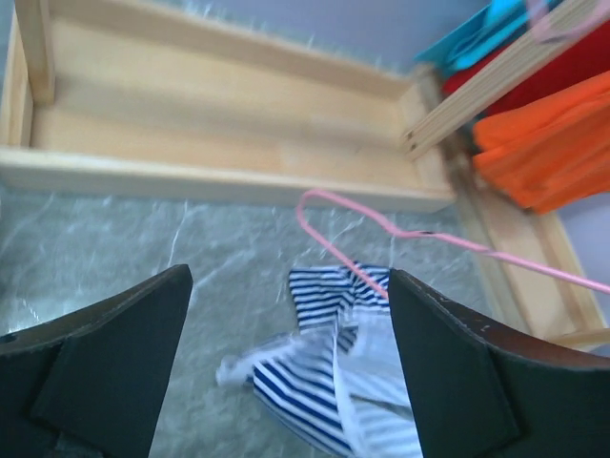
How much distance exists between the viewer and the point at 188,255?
0.406m

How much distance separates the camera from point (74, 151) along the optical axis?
38.4cm

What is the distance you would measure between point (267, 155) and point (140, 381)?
419 mm

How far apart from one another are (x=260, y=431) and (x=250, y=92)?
42.7 cm

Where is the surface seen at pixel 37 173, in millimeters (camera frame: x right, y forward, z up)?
(-237, 328, 52)

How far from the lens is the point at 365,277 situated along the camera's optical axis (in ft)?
1.547

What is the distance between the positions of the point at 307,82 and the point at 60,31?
0.328 meters

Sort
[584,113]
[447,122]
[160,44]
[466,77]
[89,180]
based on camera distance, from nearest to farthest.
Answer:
[89,180]
[584,113]
[160,44]
[447,122]
[466,77]

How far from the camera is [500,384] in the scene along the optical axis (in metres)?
0.065

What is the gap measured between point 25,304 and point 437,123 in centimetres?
56.7

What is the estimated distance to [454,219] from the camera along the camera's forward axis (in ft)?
2.119

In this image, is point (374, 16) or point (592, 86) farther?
point (374, 16)

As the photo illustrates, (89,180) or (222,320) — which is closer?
(89,180)

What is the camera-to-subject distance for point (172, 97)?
0.462 meters

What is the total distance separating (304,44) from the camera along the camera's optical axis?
62.8 centimetres

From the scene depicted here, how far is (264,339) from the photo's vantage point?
0.412m

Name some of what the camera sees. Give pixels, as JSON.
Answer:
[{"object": "hanger", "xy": [394, 232]}]

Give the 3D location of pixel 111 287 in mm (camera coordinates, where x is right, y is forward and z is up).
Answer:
(-186, 360, -55)
